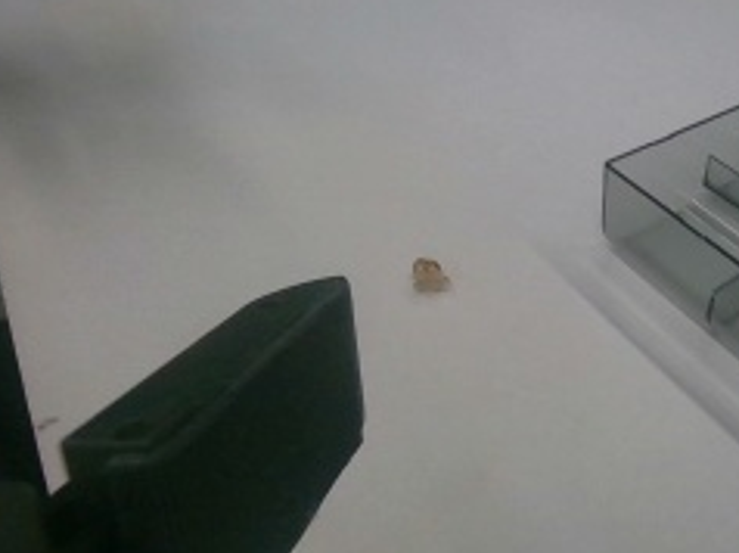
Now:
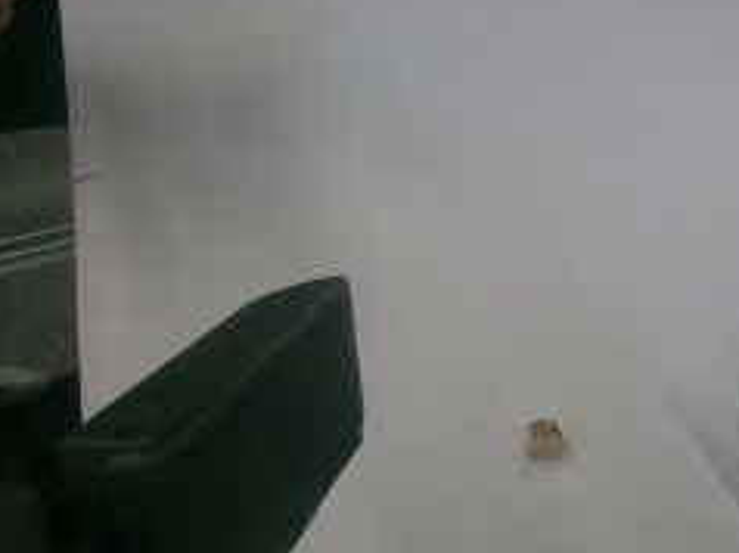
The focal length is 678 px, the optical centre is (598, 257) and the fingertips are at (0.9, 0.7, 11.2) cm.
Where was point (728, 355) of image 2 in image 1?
[582, 211]
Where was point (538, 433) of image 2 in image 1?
[421, 269]
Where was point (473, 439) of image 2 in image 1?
[365, 283]
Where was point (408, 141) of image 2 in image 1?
[294, 84]
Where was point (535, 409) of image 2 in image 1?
[418, 258]
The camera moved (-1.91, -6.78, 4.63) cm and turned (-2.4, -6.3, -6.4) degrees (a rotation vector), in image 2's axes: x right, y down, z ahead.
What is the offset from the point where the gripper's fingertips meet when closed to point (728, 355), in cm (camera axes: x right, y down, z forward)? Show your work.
Match in image 1: (582, 211)
Lens distortion: small
With the camera's turn undone = (582, 211) rotated by (2.4, 6.3, 6.4) degrees = (664, 185)
Parallax in y = 185 - 355 = -170 px
Pixels from centre = 185 - 257 = -72 px
Depth = (focal length · move down - pixels from centre · move ahead) / parallax = (678 · (-6.78) - (-72) · 4.63) / (-170) = (-4596.84 - (-333.36)) / (-170) = -4263.48 / (-170) = 25.1 cm
Right of the camera = (x - centre x) · depth / focal length = (728 - 598) · 25.1 / 678 = 4.8 cm
Down from the camera = (y - centre y) · depth / focal length = (355 - 257) · 25.1 / 678 = 3.6 cm
From the fingertips = (right, down, depth) - fingertips = (4.8, 3.6, 25.1) - (0.9, 0.7, 11.2) = (3.9, 2.9, 13.9) cm
If I closed now, would that point be between the fingertips? no
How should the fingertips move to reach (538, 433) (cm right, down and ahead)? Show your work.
Match in image 1: (421, 269)
Lens distortion: small
With the camera's turn undone = (421, 269) rotated by (2.4, 6.3, 6.4) degrees = (500, 225)
Parallax in y = 225 - 433 = -208 px
Pixels from centre = 225 - 257 = -32 px
Depth = (focal length · move down - pixels from centre · move ahead) / parallax = (678 · (-6.78) - (-32) · 4.63) / (-208) = (-4596.84 - (-148.16)) / (-208) = -4448.68 / (-208) = 21.4 cm
Right of the camera = (x - centre x) · depth / focal length = (538 - 598) · 21.4 / 678 = -1.9 cm
Down from the camera = (y - centre y) · depth / focal length = (433 - 257) · 21.4 / 678 = 5.6 cm
From the fingertips = (right, down, depth) - fingertips = (-1.9, 5.6, 21.4) - (0.9, 0.7, 11.2) = (-2.8, 4.9, 10.2) cm
If I closed now, would that point be between the fingertips? no
